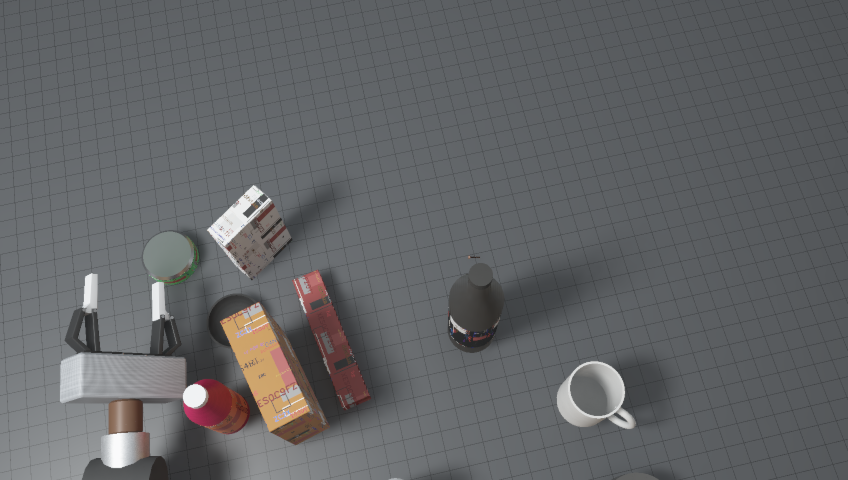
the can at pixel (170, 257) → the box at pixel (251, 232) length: 0.2 meters.
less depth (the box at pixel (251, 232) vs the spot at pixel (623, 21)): The box at pixel (251, 232).
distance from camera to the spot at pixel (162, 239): 1.3 meters.
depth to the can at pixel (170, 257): 1.3 meters.
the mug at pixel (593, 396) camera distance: 1.2 meters.
